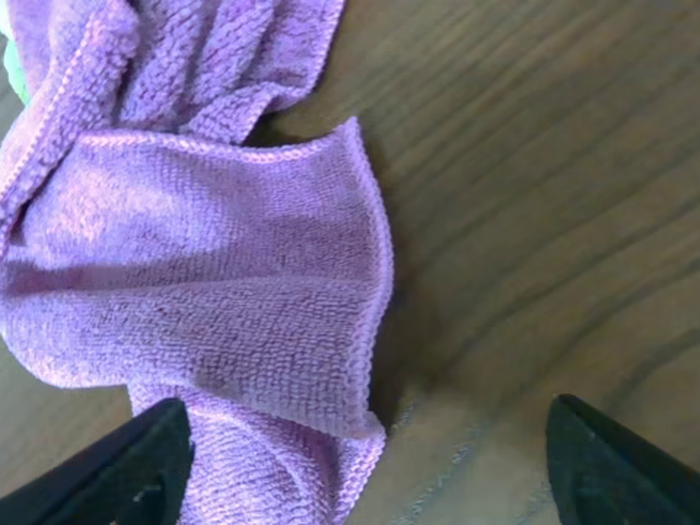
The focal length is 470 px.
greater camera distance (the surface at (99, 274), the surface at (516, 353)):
surface at (99, 274)
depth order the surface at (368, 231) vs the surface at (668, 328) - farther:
surface at (368, 231)
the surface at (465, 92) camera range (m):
0.13
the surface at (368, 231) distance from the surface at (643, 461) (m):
0.08
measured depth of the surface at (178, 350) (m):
0.11
